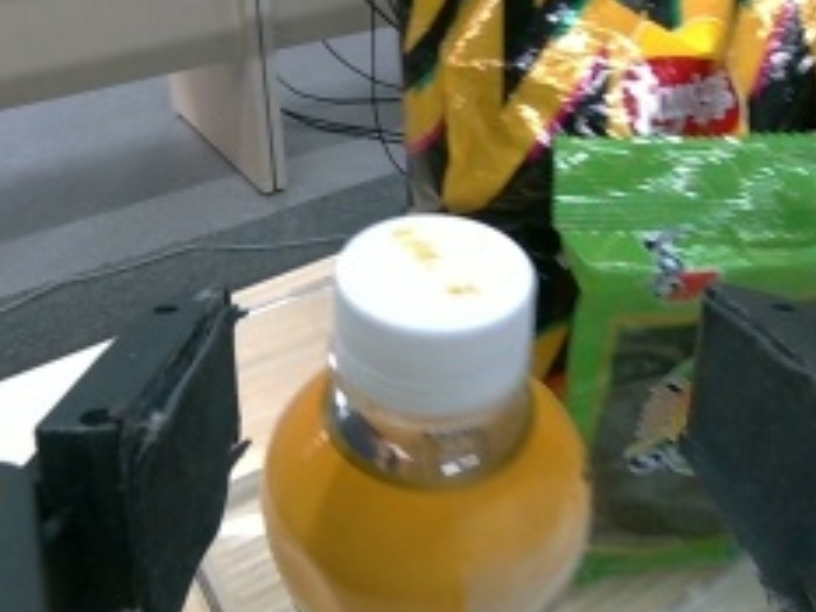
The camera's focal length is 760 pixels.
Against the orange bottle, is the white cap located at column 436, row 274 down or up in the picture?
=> Up.
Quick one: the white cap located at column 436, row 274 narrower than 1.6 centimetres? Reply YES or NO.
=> NO.
